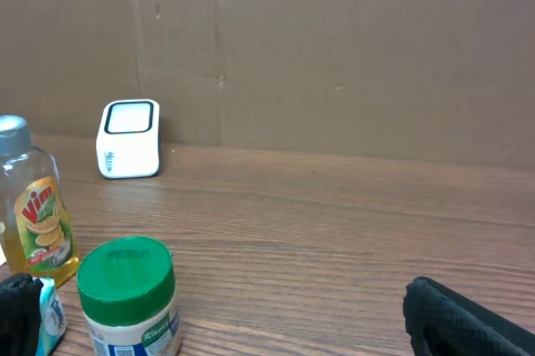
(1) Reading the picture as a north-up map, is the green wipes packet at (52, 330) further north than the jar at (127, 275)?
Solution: no
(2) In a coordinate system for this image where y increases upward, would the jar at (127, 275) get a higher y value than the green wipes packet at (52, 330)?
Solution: yes
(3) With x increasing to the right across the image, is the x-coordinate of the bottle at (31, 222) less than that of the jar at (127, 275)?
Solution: yes
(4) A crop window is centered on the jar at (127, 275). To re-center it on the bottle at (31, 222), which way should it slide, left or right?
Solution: left
